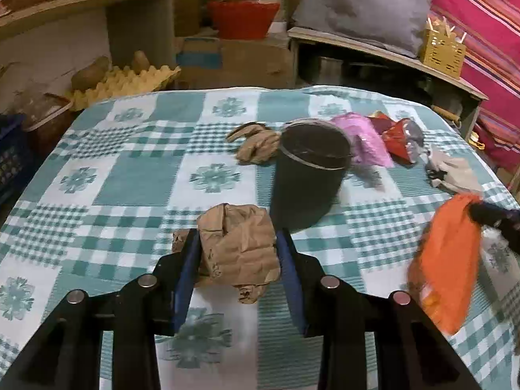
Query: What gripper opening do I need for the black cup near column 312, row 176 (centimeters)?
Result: 4.9 cm
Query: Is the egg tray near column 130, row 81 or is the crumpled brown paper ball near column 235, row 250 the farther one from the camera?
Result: the egg tray
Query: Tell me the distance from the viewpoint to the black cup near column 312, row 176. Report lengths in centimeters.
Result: 15.7 cm
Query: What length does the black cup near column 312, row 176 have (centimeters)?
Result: 9.0 cm
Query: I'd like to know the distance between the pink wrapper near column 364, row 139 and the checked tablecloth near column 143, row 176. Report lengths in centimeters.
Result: 22.3 cm
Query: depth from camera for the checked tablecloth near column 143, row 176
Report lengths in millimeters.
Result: 242 mm
